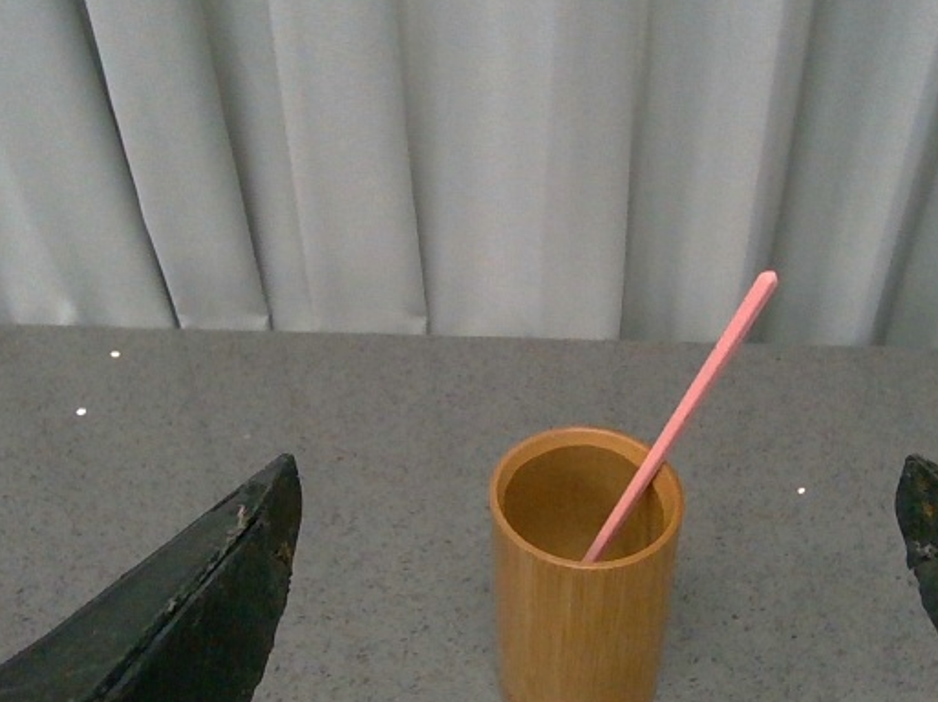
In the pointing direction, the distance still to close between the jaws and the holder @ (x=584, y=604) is 11.4 centimetres.
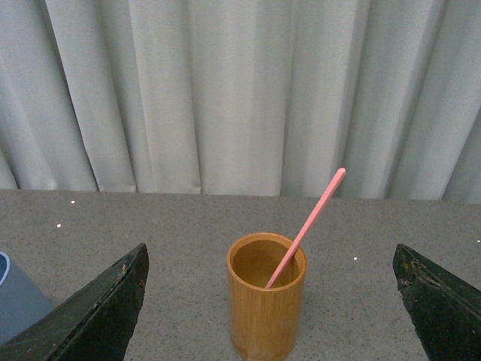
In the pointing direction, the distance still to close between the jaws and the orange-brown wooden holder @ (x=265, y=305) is 11.2 centimetres.
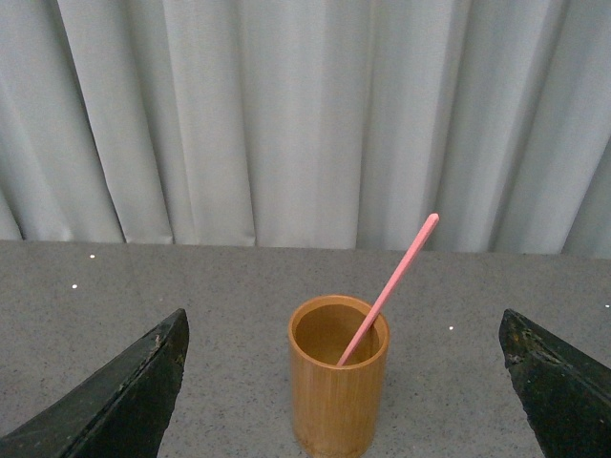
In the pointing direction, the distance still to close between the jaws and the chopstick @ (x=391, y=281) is 17.0 centimetres.
